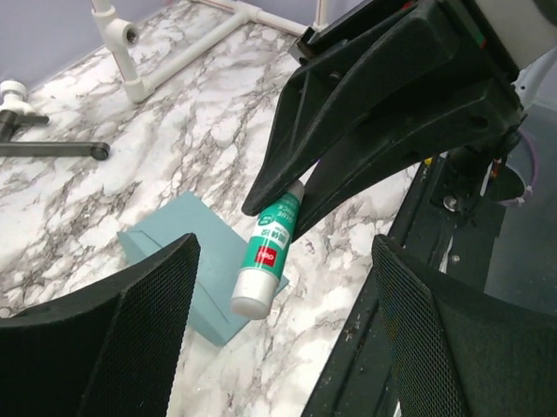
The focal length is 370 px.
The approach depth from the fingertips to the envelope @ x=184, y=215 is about 24.8cm.
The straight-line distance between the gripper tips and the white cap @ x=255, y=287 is 2.3cm.
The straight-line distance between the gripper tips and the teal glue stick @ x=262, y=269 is 1.8cm.
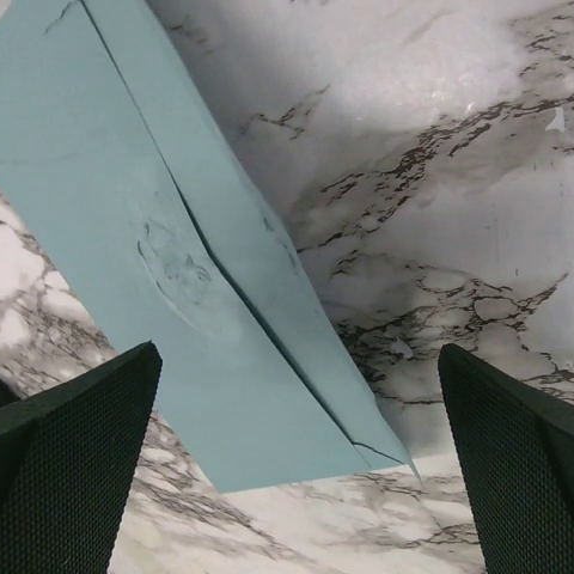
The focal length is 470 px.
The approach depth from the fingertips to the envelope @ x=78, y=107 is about 7.6cm.
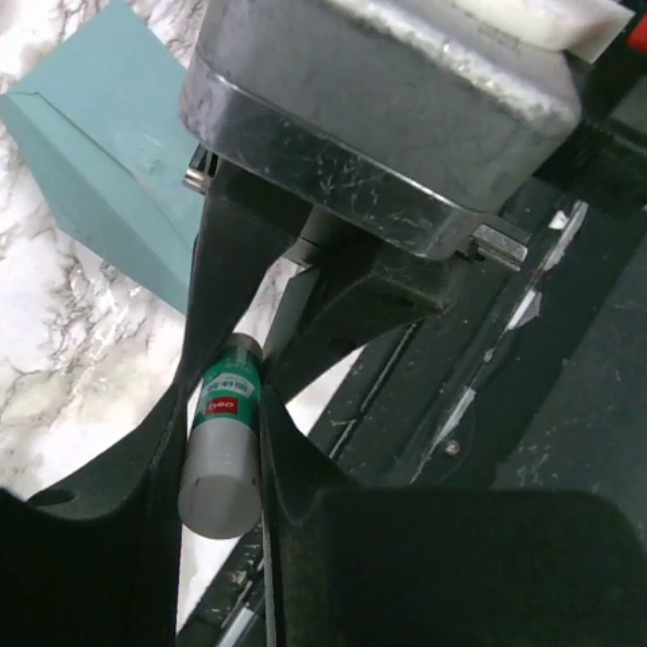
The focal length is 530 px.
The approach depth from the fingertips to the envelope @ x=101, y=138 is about 27.8cm.
